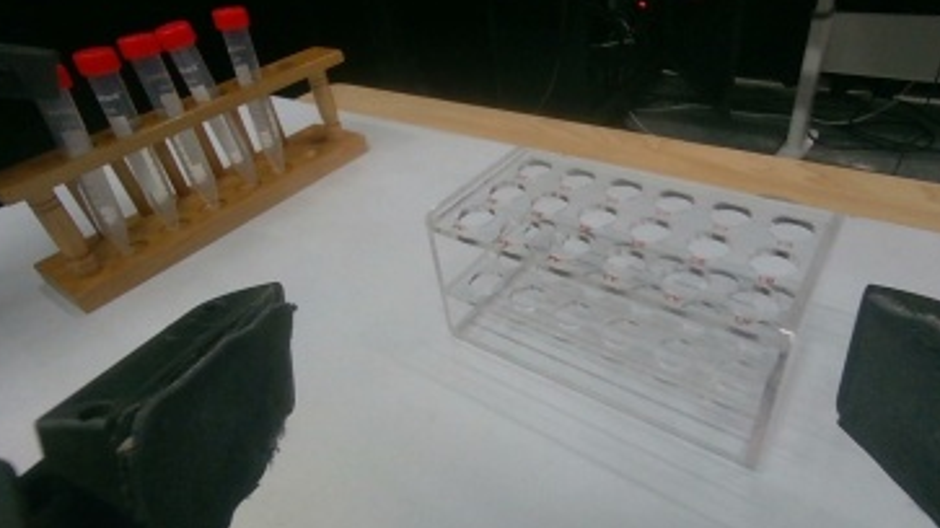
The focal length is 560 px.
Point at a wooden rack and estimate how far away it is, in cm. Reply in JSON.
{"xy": [86, 270], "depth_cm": 34.8}
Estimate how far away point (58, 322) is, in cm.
33.9
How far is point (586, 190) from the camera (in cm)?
25.8
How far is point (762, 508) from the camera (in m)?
0.204
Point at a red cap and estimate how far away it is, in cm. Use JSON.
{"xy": [97, 60], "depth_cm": 31.9}
